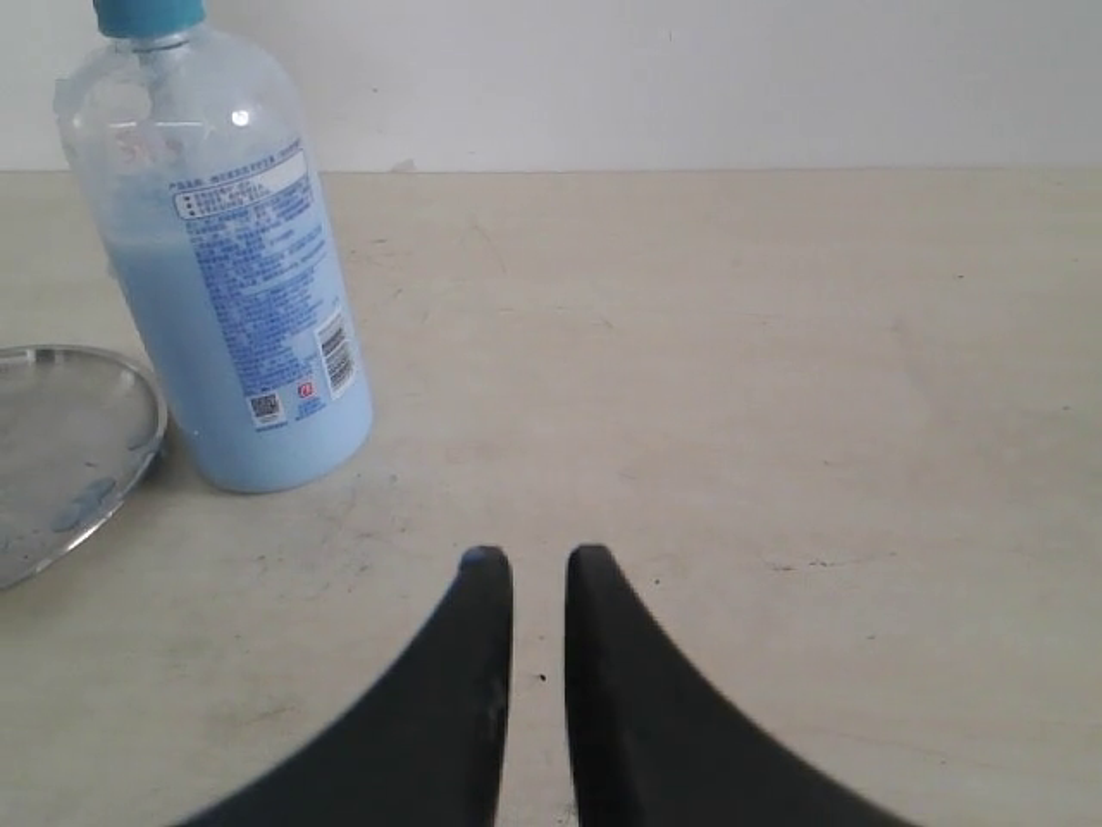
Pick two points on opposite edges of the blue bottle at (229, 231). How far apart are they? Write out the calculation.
Physical span ~ 8.5 cm
Endpoints: (112, 271), (324, 200)
Span in pixels = sqrt((324 - 112)**2 + (271 - 200)**2) = 224 px
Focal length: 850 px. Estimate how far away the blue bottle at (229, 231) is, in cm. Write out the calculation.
Distance from the camera = focal length * physical span / span in pixels = 850 * 8.5 / 224 = 32.3 cm
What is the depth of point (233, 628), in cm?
33.3
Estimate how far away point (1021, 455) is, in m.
0.382
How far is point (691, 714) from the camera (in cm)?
7.7
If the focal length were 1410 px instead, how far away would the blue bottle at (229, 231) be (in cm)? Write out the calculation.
Distance from the camera = focal length * physical span / span in pixels = 1410 * 8.5 / 224 = 53.5 cm
